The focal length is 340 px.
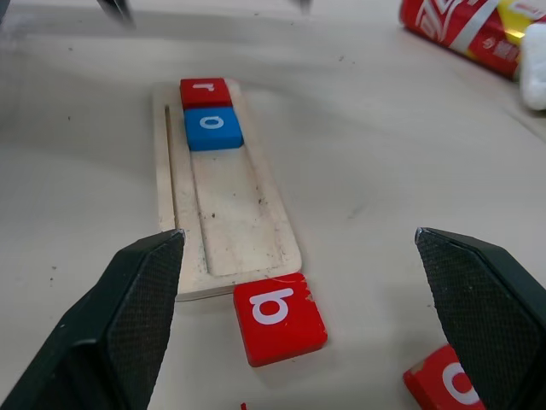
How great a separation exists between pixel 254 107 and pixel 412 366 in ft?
0.587

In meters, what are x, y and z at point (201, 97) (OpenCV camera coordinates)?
(-0.042, -0.067, 0.211)

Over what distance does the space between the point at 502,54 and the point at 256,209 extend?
0.278 meters

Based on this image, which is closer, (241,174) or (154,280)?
(154,280)

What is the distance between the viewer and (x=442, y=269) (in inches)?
3.48

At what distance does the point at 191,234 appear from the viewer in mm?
156

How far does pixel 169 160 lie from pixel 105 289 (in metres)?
0.130

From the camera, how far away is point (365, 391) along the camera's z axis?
0.387 ft

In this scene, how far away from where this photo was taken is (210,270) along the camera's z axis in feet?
0.466

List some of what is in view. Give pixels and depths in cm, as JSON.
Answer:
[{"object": "tray", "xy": [223, 205], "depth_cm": 17.1}]

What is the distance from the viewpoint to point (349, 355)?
12.5 centimetres

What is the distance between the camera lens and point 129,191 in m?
0.172

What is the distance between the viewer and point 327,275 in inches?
5.90

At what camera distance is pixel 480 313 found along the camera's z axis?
0.072 metres

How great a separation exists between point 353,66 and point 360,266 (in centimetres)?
20.6

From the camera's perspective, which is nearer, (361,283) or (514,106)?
(361,283)

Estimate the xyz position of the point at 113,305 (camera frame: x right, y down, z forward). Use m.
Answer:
(-0.028, 0.018, 0.061)

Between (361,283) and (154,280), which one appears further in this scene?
(361,283)
